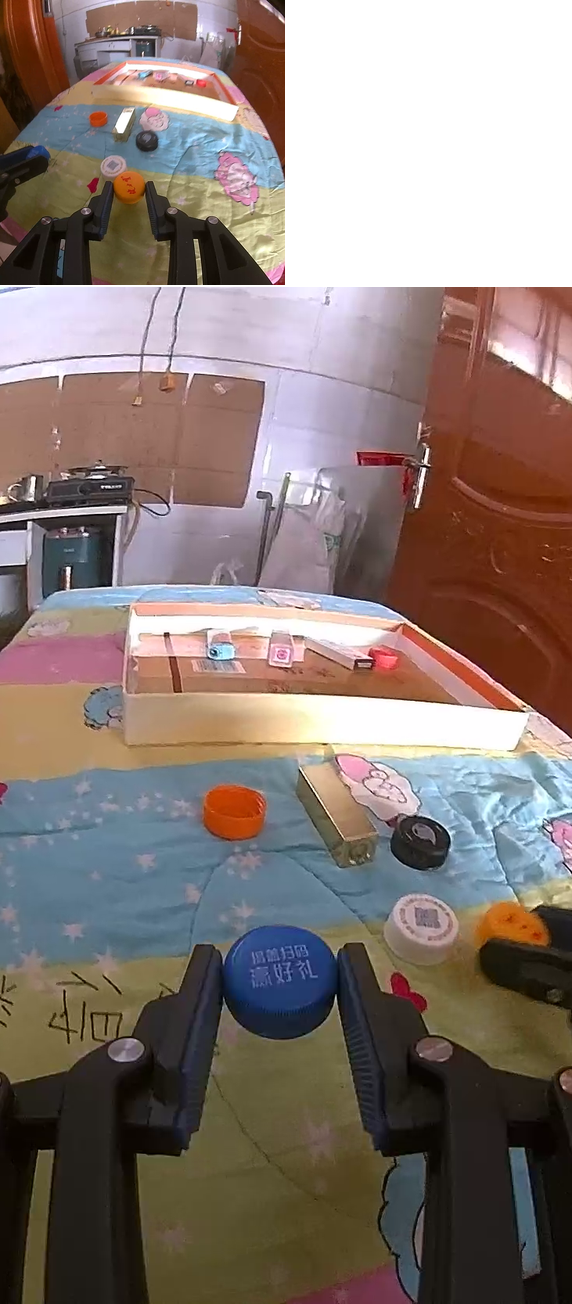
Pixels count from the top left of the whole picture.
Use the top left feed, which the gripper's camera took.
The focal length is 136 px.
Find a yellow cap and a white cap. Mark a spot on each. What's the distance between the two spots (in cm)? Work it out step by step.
Yellow cap: at (129, 190), depth ≈ 11.5 cm
White cap: at (113, 166), depth ≈ 14.8 cm
Gap across the image ≈ 2.5 cm
Depth gap = 14.8 - 11.5 = 3.3 cm
Straight-line distance = √(gap across the image² + depth gap²) = √(2.5² + 3.3²) = 4.1 cm
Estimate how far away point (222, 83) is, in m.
0.262
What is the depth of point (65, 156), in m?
0.178
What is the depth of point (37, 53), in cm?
20.7
